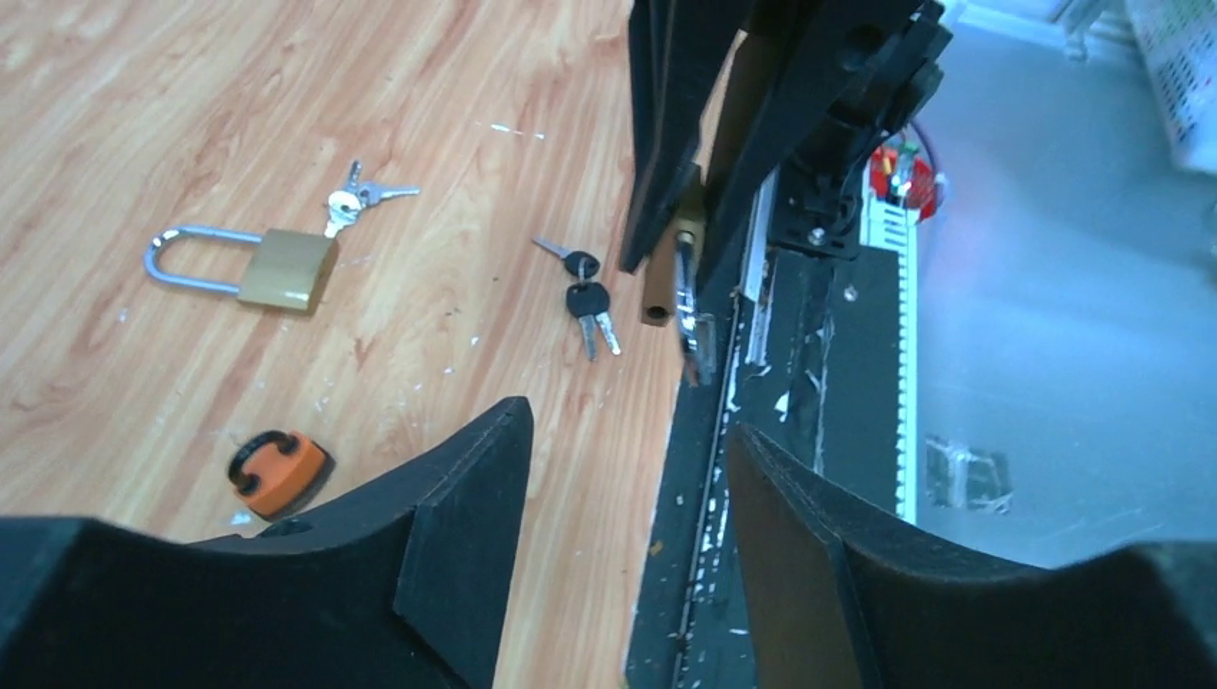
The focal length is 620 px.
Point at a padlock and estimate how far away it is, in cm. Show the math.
Location: (284, 279)
Opposite edges: (148, 249), (327, 276)
Size in pixels = √((327 − 148)² + (276 − 249)²) = 181 px
Physical size ≈ 12.0 cm
Depth = focal length × physical size / size in pixels = 620 × 12.0 / 181 = 41.1 cm
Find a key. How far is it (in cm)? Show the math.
Location: (580, 264)
Opposite edges: (537, 238), (595, 273)
Size in pixels = √((595 − 537)² + (273 − 238)²) = 68 px
Physical size ≈ 5.0 cm
Depth = focal length × physical size / size in pixels = 620 × 5.0 / 68 = 45.6 cm
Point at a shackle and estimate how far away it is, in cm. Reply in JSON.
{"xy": [188, 230], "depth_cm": 41.0}
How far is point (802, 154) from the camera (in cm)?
48.5
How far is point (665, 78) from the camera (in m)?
0.138
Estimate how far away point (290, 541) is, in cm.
7.4
